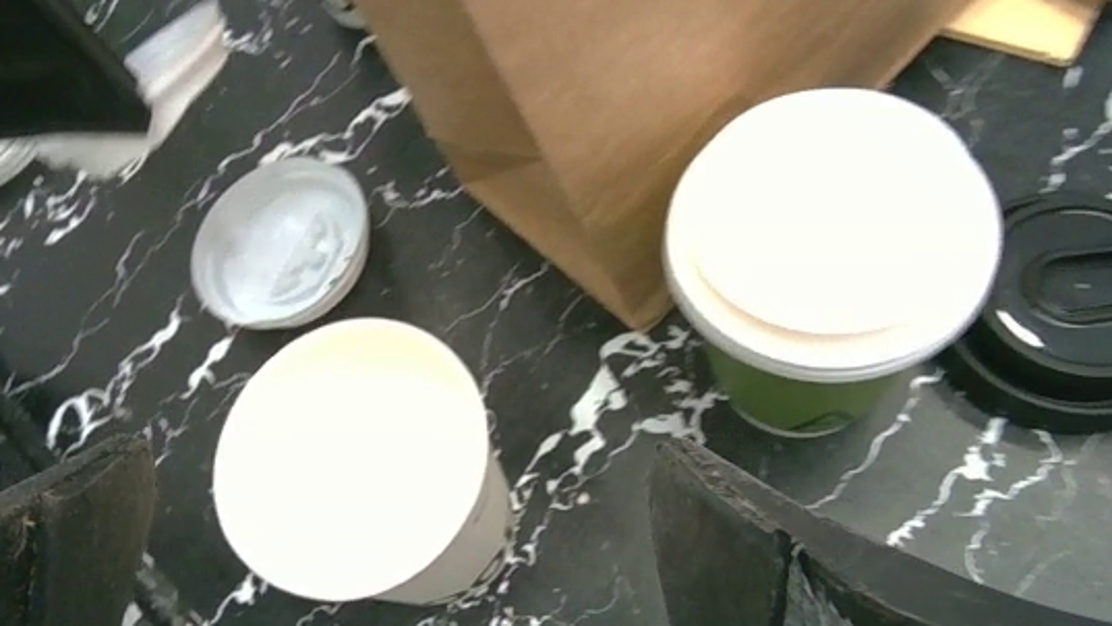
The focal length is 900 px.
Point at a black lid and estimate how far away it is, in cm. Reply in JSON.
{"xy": [1081, 349], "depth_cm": 30.3}
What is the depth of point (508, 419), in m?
0.382
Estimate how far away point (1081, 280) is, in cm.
31.3
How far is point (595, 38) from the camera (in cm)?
23.2
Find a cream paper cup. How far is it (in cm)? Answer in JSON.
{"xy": [831, 226], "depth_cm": 25.2}
